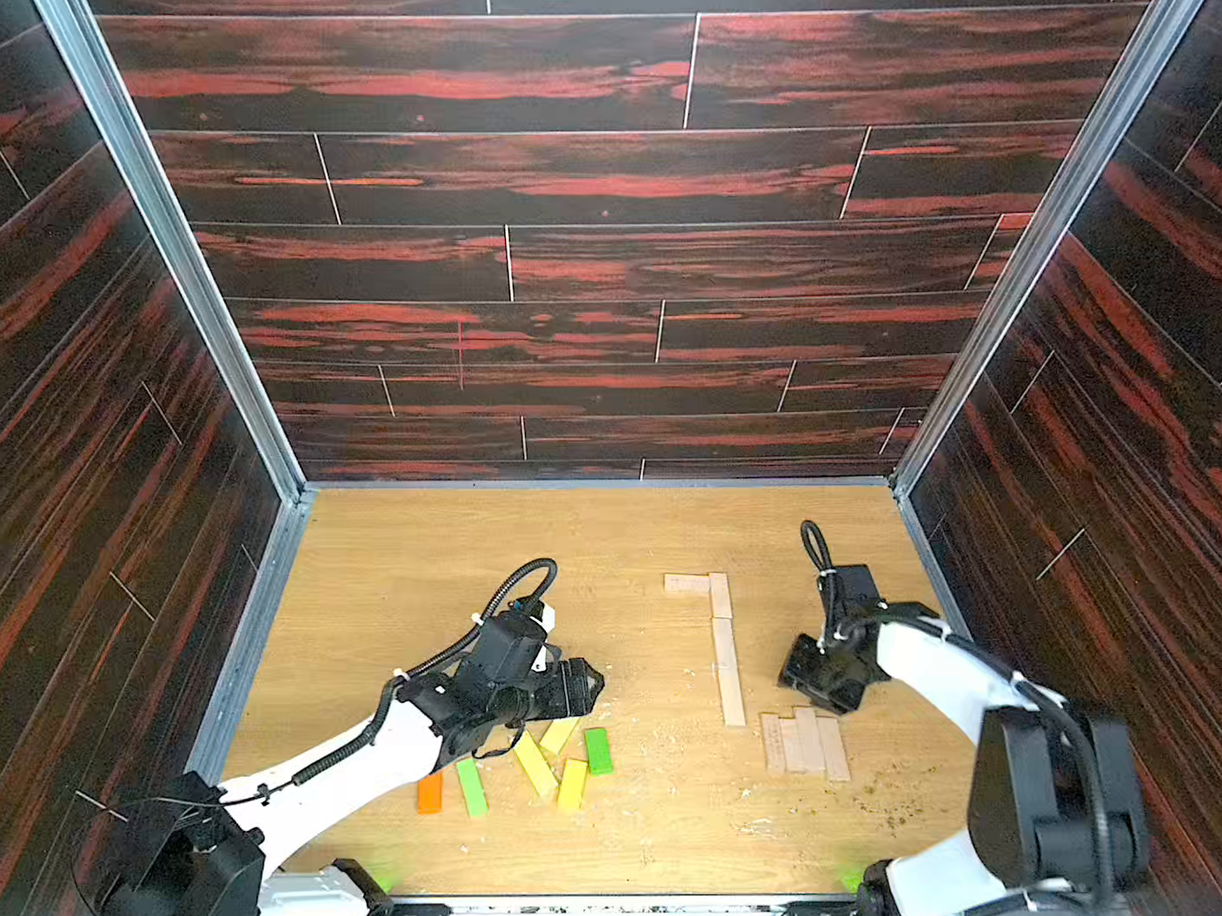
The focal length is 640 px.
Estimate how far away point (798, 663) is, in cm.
82.6
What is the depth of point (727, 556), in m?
1.111
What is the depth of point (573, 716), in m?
0.717
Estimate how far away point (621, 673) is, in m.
0.969
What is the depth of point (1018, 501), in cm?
93.4
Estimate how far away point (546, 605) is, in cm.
78.3
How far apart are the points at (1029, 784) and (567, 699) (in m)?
0.423
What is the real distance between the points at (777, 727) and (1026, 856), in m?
0.457
